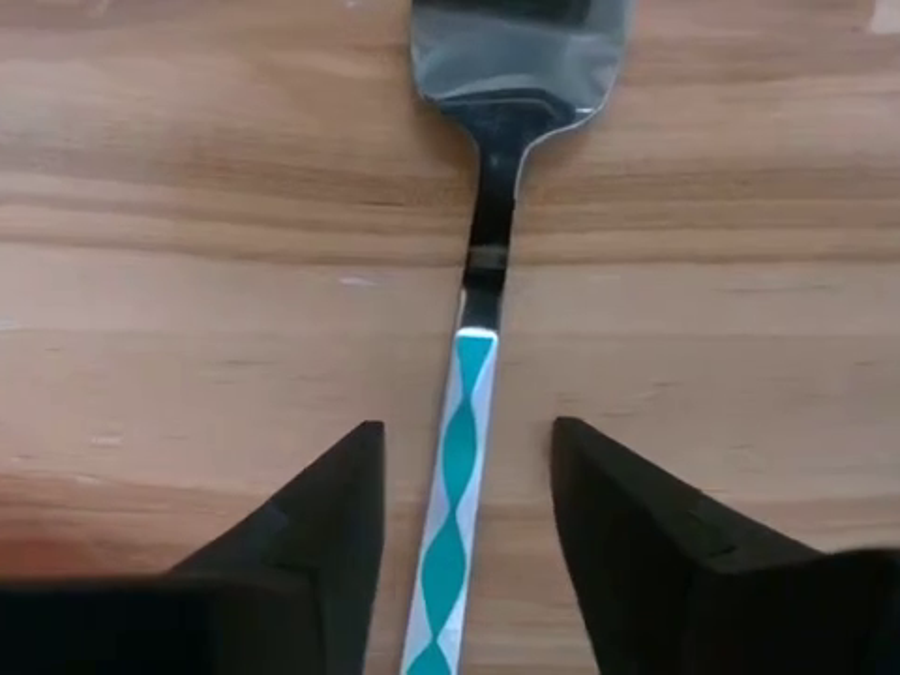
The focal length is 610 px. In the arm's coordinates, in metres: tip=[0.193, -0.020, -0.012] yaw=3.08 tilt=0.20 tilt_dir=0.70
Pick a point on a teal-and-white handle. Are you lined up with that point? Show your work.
Teal-and-white handle: at (456, 507)
Spot straight below the gripper: (465, 439)
Offset right in the image ≈ 0.000 m
Offset up in the image ≈ -0.015 m
Image right, in the arm's axes = (cos(yaw), sin(yaw)) = (cos(3.08), sin(3.08)) = (-0.998, 0.062)
Image up, in the arm's axes = (-sin(yaw), cos(yaw)) = (-0.062, -0.998)
Move = offset right · image right + offset up · image up = 0.000 · (-0.998, 0.062) + (-0.015) · (-0.062, -0.998) = (0.001, 0.015) m
Target = tip + move = (0.193, -0.020) + (0.001, 0.015) = (0.194, -0.005) m
Distance to move = √(0.001² + 0.015²) = 0.015 m
Lined up (within 0.02 m)? 0.015 < 0.02, so yes
